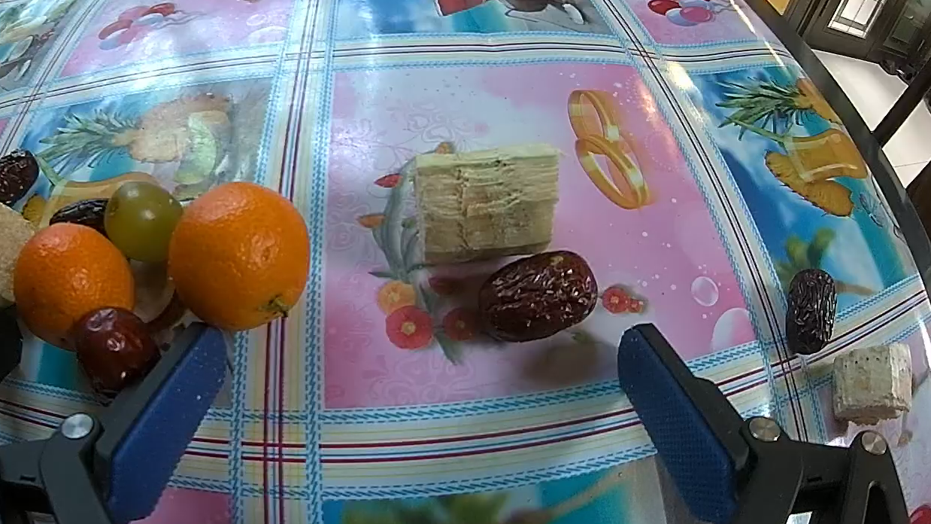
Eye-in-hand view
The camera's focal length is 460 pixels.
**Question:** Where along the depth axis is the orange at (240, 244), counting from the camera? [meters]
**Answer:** 0.095 m

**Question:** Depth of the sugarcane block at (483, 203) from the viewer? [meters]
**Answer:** 0.108 m

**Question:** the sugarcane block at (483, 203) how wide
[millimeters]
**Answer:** 34 mm

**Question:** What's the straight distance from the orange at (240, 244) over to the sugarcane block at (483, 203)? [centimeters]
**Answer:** 5.6 cm

